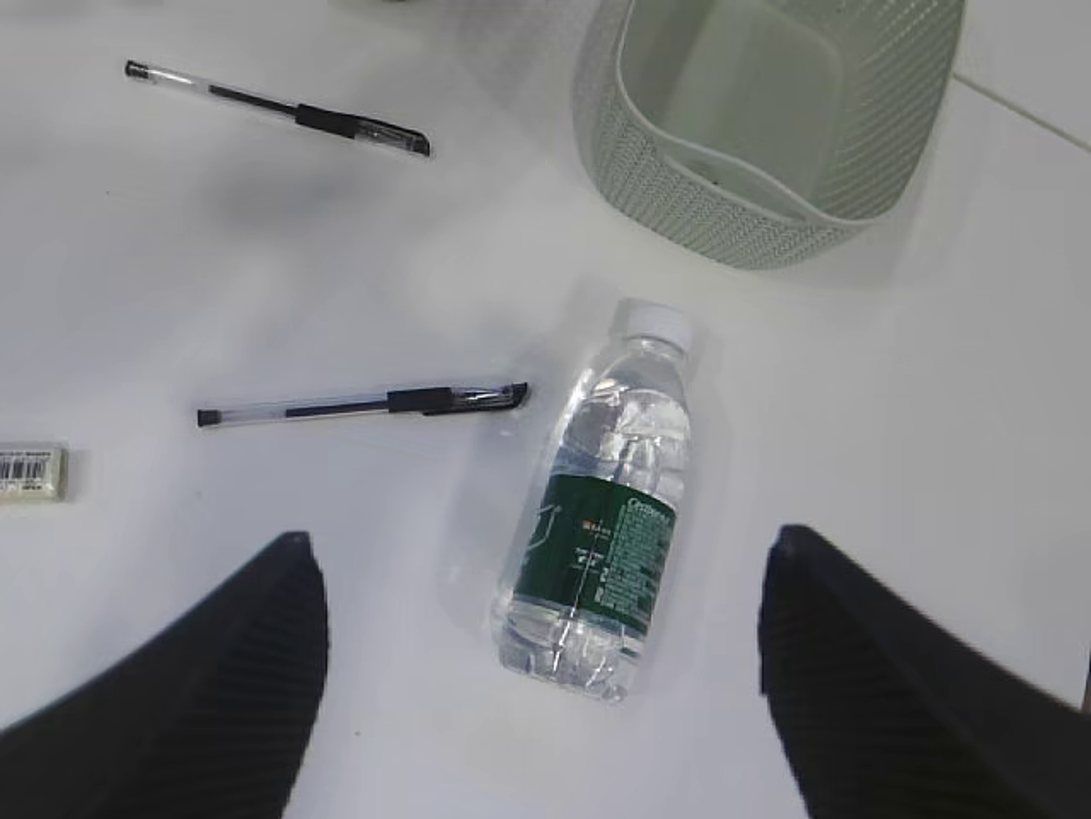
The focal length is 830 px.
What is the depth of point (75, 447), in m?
0.363
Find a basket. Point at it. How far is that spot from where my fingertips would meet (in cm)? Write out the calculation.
Where the fingertips would meet: pixel (539, 552), depth ~ 12.1 cm
Basket: pixel (756, 128), depth ~ 49.2 cm
Ahead = object depth - fingertip depth = 49.2 - 12.1 = 37.1 cm
Right of the fingertips ~ 12.3 cm
Down from the fingertips ~ -17.0 cm
Distance = sqrt(ahead**2 + right**2 + down**2) = sqrt(37.1**2 + 12.3**2 + (-17.0)**2) = 42.6 cm
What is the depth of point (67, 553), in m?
0.350
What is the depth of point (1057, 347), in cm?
49.6
